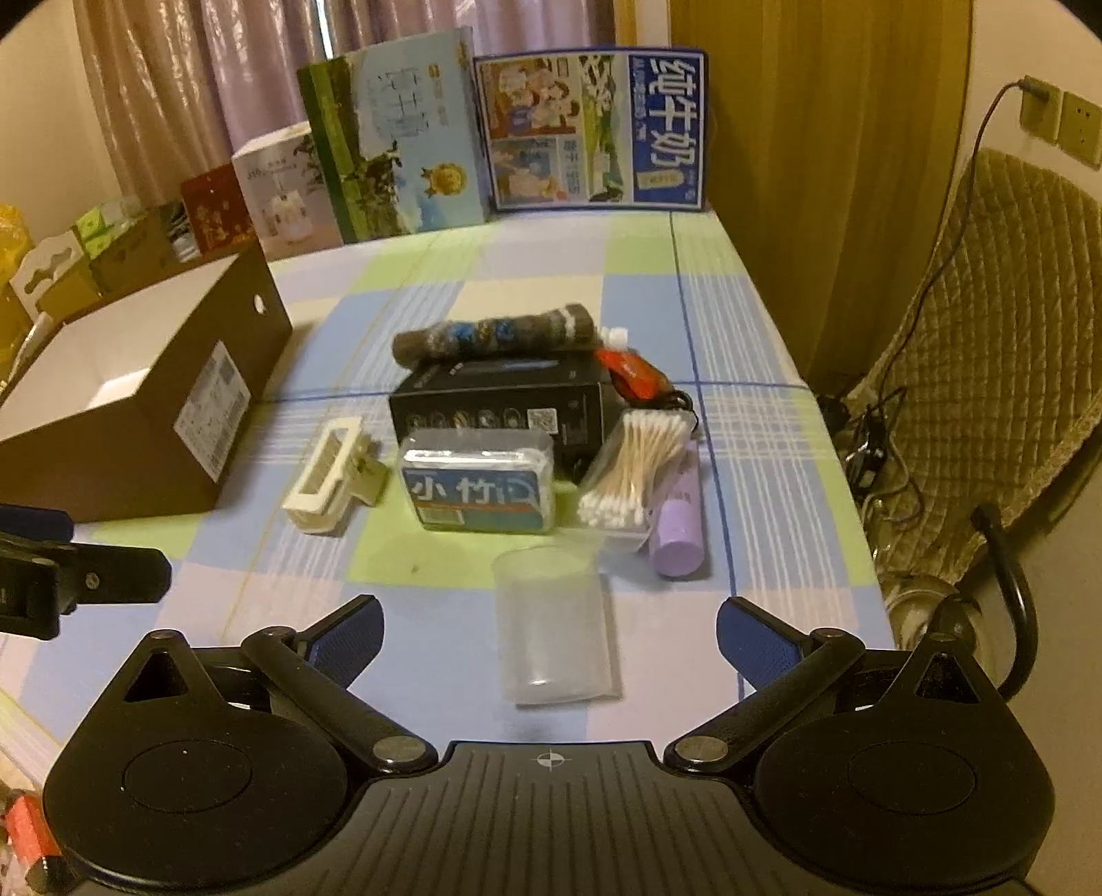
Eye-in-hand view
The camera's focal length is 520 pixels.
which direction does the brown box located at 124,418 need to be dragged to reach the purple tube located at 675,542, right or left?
right
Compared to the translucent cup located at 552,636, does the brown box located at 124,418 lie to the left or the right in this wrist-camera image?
left
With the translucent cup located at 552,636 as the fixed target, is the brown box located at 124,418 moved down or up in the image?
down
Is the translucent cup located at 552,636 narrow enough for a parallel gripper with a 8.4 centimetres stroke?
yes
